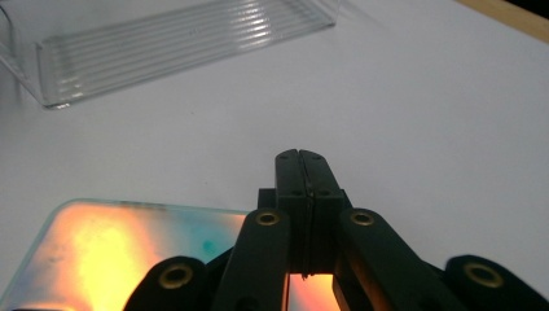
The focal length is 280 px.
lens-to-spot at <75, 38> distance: 24.2 centimeters.
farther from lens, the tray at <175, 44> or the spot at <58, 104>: The tray at <175, 44>.
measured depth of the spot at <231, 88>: 20.9 centimeters.
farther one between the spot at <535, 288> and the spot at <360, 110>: The spot at <360, 110>.
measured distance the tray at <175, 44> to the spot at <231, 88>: 7.6 centimeters.
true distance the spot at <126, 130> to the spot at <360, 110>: 15.9 centimeters.
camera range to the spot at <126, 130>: 18.4 centimeters.
